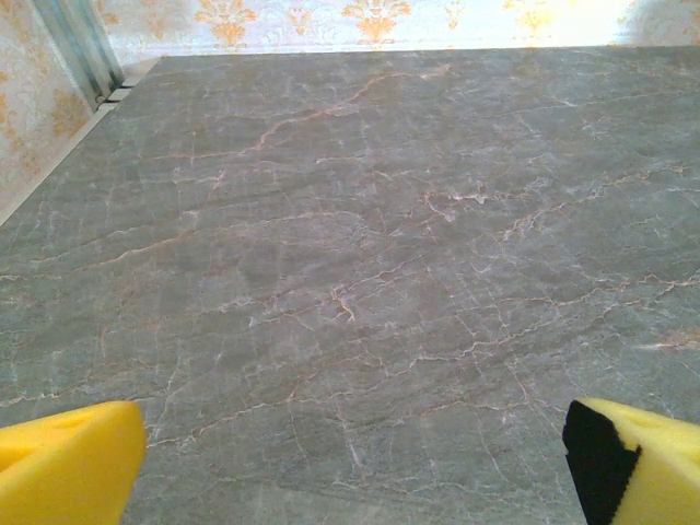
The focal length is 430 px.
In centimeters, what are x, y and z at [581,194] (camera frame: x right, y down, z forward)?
(14.1, -4.1, 25.4)

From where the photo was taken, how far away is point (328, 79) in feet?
1.240

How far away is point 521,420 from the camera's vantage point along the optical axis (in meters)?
0.168

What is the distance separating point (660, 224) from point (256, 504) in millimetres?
244

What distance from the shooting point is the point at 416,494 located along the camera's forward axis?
6.03 inches

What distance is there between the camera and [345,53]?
41.4cm

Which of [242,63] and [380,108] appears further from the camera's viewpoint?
[242,63]

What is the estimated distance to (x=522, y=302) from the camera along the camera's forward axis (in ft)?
0.674

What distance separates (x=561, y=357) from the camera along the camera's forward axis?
7.28 inches

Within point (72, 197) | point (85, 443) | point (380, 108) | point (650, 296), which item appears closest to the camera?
point (85, 443)

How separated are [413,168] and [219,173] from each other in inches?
5.18

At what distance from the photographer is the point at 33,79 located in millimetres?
385

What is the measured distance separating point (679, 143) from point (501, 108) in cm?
11.7

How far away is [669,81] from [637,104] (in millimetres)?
50

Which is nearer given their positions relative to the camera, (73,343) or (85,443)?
(85,443)

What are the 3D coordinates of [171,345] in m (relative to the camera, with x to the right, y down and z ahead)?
(-0.082, 0.039, 0.203)

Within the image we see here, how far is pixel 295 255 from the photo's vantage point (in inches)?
9.32

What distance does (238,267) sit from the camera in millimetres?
233

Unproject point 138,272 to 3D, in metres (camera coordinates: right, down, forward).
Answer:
(-0.114, 0.005, 0.236)

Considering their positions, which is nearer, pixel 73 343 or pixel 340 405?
pixel 340 405

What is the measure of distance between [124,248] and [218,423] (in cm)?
13.0

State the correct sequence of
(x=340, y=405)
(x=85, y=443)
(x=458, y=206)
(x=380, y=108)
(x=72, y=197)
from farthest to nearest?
(x=380, y=108) → (x=72, y=197) → (x=458, y=206) → (x=340, y=405) → (x=85, y=443)

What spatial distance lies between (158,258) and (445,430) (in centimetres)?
17.7
